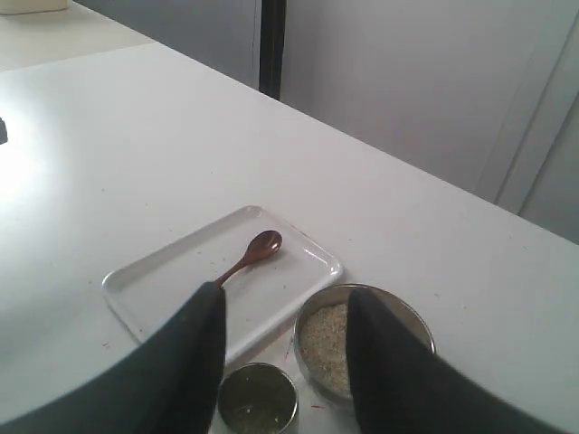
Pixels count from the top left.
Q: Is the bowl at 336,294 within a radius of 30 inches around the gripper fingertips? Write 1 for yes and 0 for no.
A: 1
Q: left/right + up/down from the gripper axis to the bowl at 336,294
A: right 2.3 inches, down 8.0 inches
